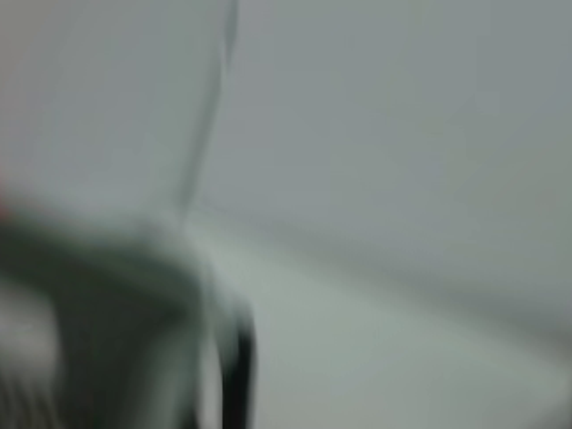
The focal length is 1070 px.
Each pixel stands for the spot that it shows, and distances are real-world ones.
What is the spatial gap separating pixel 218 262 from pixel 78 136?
0.808 ft

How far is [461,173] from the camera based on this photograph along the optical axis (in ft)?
2.978

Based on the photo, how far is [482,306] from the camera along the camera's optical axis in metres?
0.929

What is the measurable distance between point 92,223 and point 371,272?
0.860 ft

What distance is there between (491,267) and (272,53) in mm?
264

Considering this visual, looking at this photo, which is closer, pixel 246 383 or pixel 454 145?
pixel 246 383

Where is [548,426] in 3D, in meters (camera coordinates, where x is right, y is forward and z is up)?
(0.199, 0.819, -0.161)

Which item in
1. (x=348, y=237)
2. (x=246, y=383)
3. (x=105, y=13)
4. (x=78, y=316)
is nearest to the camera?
(x=78, y=316)

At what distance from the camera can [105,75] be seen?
29.23 inches

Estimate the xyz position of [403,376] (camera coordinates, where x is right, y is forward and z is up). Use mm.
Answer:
(90, 829, -125)

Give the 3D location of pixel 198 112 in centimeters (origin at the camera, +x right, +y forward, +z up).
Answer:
(-7.6, 93.4, 8.9)

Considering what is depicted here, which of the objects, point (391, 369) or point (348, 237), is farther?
point (348, 237)

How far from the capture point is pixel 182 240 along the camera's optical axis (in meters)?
0.979

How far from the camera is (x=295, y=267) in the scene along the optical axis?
970 mm

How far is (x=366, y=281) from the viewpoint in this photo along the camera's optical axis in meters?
0.954

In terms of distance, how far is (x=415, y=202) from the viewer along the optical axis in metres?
0.924

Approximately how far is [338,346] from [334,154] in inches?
7.04

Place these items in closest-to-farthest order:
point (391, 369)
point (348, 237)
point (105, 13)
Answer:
point (105, 13)
point (391, 369)
point (348, 237)

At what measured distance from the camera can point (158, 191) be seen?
91.8cm

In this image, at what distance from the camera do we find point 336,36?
2.990 feet

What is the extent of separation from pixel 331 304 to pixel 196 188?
16.5 centimetres

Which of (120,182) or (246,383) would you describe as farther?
(120,182)

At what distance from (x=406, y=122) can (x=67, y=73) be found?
1.066 feet
